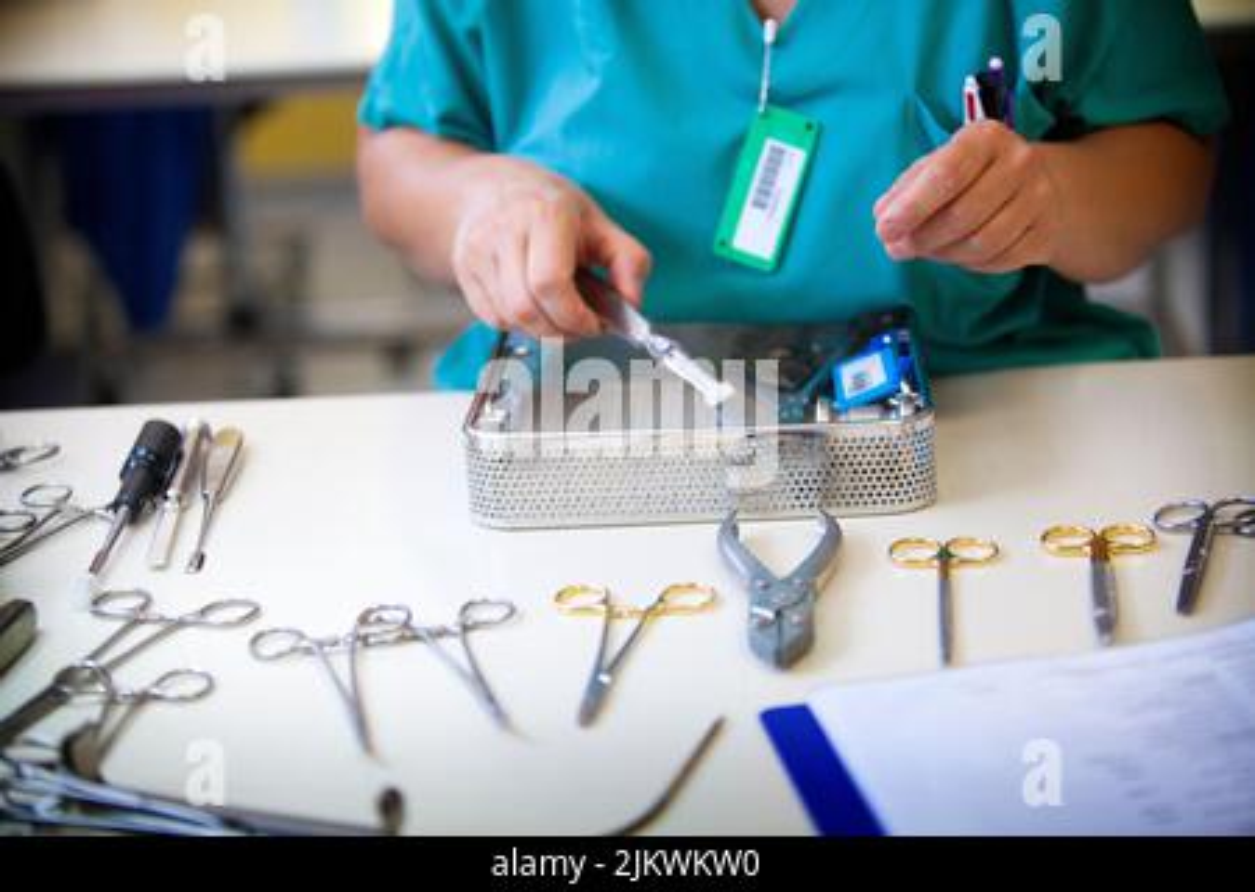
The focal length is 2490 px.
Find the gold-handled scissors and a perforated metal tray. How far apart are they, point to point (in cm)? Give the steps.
Gold-handled scissors: at (623, 611), depth ≈ 120.9 cm
Perforated metal tray: at (681, 444), depth ≈ 126.4 cm
Gap in the image plane ≈ 8.6 cm
Depth gap = 126.4 - 120.9 = 5.5 cm
Distance = sqrt(gap in the image plane^2 + depth gap^2) = sqrt(8.6^2 + 5.5^2) = 10.2 cm
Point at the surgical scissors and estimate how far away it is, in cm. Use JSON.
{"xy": [458, 628], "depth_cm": 119.8}
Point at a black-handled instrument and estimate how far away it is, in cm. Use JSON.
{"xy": [140, 480], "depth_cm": 133.5}
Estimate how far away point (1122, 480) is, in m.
1.322
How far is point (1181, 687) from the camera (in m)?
1.128
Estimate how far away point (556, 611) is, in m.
1.213
